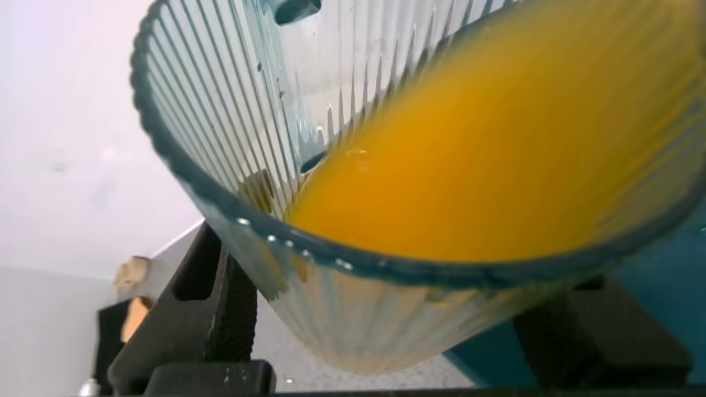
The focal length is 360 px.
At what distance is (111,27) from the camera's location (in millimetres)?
383

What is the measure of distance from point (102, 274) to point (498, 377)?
103.7 cm

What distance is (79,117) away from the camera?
18.82 inches

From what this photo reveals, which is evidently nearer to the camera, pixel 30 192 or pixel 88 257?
pixel 30 192

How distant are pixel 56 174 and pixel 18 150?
6.4 centimetres

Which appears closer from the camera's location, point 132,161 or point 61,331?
point 132,161

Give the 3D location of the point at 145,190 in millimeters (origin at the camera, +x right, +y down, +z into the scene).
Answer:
(-356, -12, 628)

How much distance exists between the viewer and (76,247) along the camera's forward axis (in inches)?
31.12

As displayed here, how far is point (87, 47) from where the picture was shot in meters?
0.398

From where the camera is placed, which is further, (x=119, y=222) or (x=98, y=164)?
(x=119, y=222)

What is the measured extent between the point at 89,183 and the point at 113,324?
0.495 metres

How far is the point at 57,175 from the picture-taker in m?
0.578

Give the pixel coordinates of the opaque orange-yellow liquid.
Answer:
(498,165)

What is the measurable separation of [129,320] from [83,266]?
0.193 metres

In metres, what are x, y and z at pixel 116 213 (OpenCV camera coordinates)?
(-0.445, 0.031, 0.685)

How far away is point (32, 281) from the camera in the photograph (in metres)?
0.816

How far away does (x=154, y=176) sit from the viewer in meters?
0.599

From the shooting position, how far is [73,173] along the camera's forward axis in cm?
57.6
